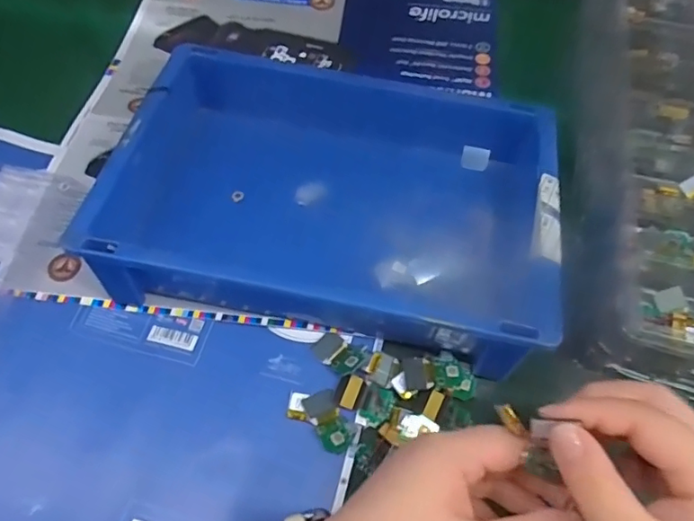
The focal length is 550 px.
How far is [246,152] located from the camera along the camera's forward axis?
43.2 cm

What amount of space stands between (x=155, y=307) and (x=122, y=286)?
31 mm

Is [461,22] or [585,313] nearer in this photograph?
[585,313]

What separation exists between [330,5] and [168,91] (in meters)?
0.263

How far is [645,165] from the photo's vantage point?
0.428 meters

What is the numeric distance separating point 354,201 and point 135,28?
0.320 m

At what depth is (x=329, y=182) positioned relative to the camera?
0.440 meters

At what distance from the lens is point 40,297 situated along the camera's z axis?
386 millimetres

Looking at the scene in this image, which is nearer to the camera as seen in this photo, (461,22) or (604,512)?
(604,512)

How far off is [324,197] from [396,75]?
18.9cm

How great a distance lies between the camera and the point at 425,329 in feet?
1.246

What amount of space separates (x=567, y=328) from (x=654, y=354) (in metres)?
0.066

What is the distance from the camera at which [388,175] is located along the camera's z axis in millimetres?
447

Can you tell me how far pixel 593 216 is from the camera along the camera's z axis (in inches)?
16.18

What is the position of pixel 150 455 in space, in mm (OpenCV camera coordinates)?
(-123, 123, 343)

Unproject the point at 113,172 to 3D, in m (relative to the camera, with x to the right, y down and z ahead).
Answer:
(-0.158, -0.060, 0.370)

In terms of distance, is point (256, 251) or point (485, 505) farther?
point (256, 251)

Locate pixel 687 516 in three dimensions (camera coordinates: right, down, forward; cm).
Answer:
(13.7, 10.3, 22.0)

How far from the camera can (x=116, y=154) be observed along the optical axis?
0.377 meters

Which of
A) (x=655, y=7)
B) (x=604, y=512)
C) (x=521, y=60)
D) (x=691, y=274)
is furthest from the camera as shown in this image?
(x=521, y=60)

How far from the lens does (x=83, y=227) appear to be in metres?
0.342

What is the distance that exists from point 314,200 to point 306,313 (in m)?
0.098

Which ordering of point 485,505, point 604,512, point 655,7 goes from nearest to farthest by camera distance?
point 604,512 < point 485,505 < point 655,7
